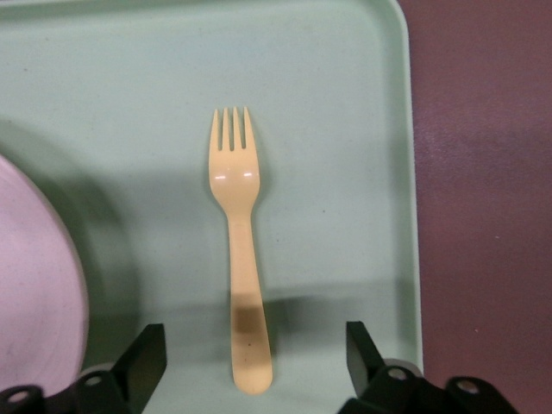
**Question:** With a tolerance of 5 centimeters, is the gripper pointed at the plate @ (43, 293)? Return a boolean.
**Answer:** false

